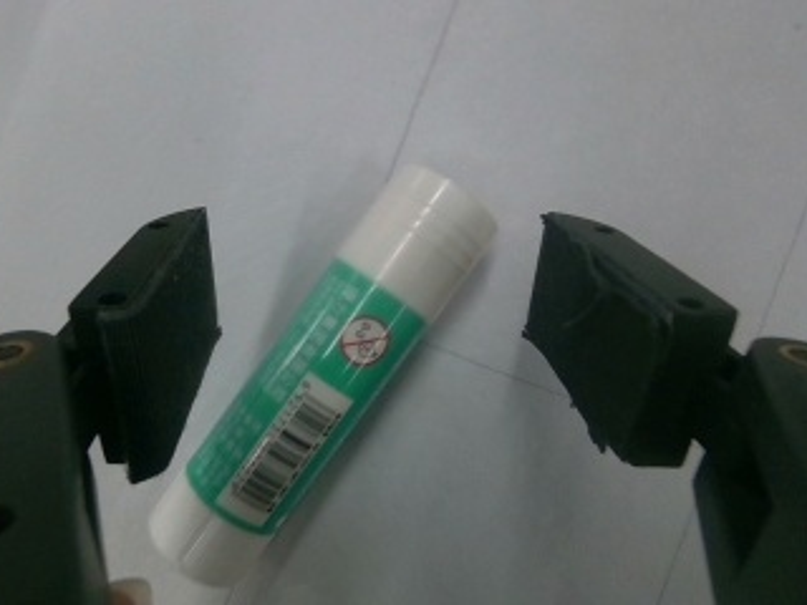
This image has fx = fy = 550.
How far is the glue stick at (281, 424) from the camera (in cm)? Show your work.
Physical size: about 9.5 cm
Edges: (176, 564), (459, 190)
Size in pixels = sqrt((459 - 176)^2 + (564 - 190)^2) = 469 px
Distance from the camera = focal length * physical size / size in pixels = 550 * 9.5 / 469 = 11.1 cm
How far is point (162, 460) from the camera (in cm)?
8.8
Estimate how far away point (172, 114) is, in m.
0.138
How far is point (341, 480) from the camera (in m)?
0.132
